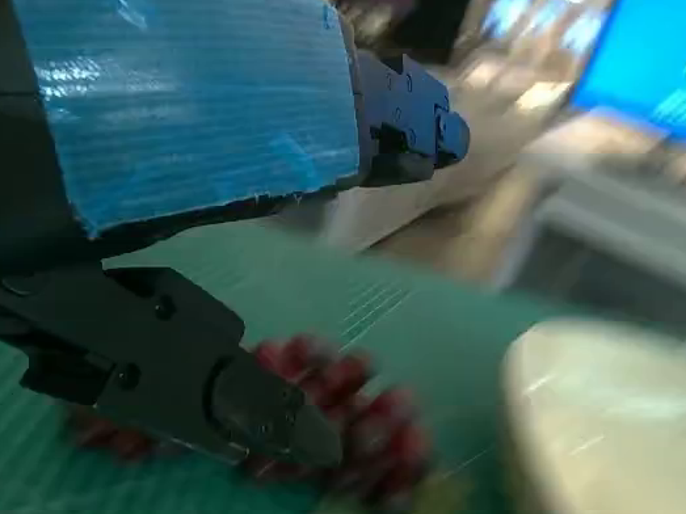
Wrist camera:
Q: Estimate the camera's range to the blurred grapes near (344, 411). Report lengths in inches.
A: 8.6 in.
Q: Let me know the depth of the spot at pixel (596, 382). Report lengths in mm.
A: 342 mm.
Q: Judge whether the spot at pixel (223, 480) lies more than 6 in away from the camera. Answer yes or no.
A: Yes.
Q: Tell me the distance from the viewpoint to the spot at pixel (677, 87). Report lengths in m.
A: 1.140 m.
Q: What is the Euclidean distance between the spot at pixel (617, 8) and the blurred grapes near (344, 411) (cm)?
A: 126.2 cm.
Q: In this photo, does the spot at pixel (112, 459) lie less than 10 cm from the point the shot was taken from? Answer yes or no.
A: No.
